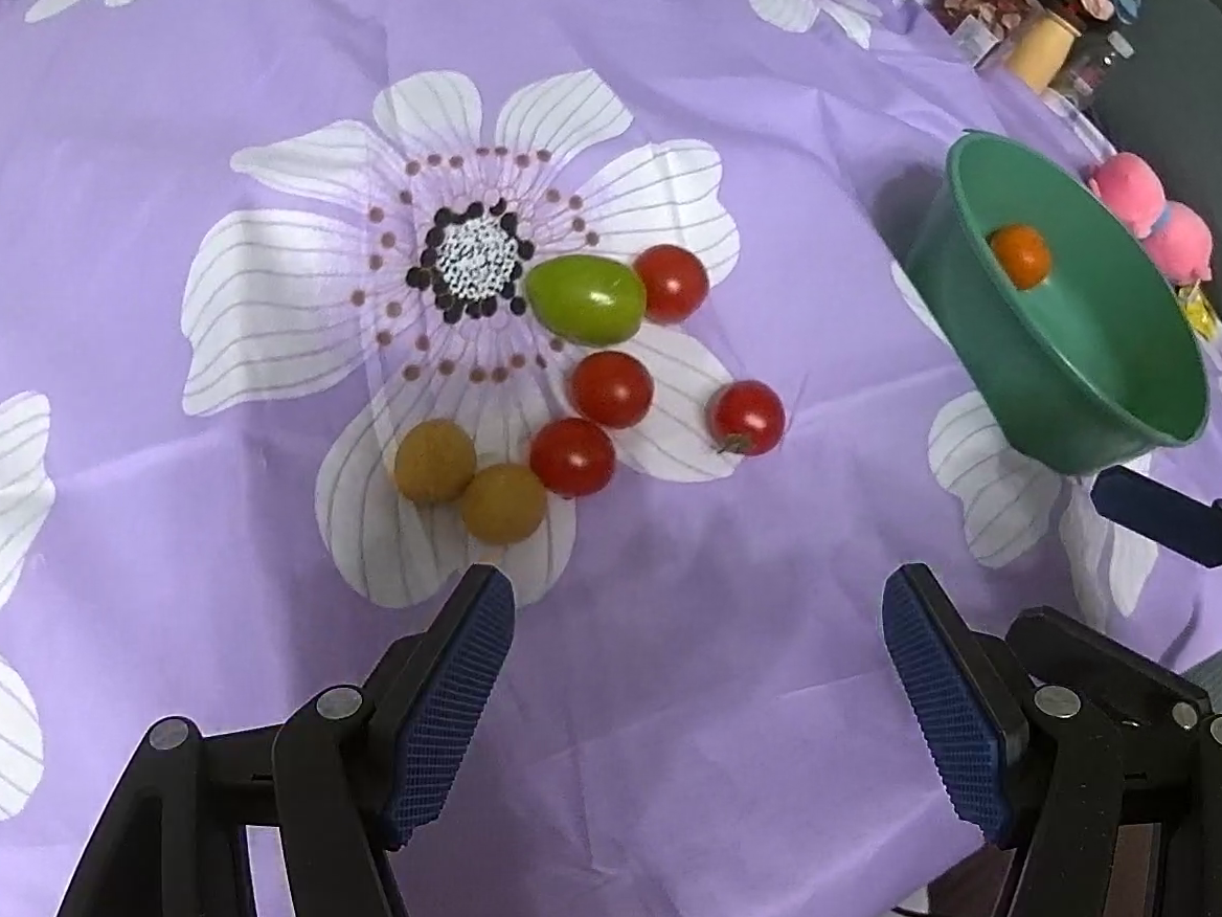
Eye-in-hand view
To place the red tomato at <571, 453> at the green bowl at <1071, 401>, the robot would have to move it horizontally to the right in the image.
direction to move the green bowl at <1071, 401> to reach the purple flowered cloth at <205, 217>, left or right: left
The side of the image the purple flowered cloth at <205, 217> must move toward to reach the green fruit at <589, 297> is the right.
